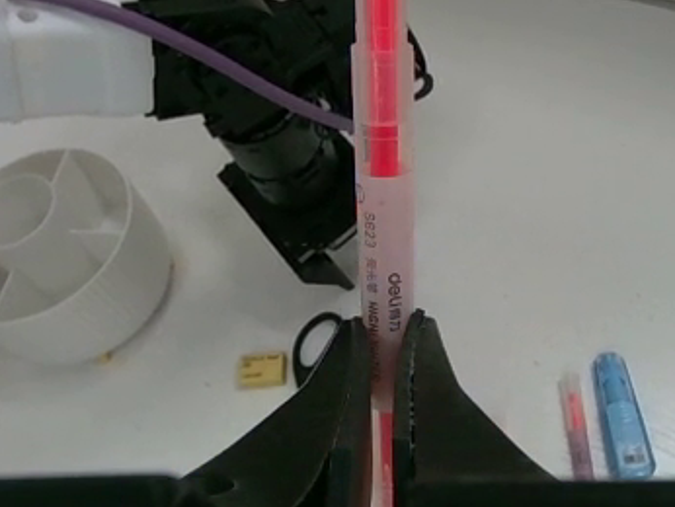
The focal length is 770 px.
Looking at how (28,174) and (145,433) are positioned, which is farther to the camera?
(28,174)

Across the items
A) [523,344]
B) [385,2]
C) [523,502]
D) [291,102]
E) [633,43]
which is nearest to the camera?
[523,502]

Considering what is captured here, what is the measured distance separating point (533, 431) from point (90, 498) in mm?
494

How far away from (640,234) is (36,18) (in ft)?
1.392

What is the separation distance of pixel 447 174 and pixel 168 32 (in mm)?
327

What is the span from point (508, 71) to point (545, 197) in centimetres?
14.3

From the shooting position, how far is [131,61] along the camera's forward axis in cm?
35.4

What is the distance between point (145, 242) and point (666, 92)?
0.434 meters

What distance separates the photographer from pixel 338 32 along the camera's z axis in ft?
1.323

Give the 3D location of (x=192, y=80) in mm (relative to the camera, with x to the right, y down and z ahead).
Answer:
(-68, -82, 371)

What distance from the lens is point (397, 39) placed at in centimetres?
12.0

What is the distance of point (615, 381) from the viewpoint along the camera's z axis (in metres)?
0.490

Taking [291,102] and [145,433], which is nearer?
[291,102]

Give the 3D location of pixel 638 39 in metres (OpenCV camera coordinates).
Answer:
(0.268, -0.190, 0.656)

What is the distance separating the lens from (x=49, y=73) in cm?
34.0

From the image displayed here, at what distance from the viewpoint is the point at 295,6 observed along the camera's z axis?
406 millimetres

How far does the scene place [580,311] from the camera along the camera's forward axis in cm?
53.4

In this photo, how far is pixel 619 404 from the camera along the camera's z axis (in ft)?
1.578

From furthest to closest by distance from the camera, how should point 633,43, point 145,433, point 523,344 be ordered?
point 633,43 → point 145,433 → point 523,344

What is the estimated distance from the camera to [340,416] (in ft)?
0.315

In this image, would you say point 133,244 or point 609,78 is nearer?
point 133,244

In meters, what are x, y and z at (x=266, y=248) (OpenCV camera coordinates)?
(-0.055, -0.004, 0.627)

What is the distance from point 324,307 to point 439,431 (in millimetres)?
497
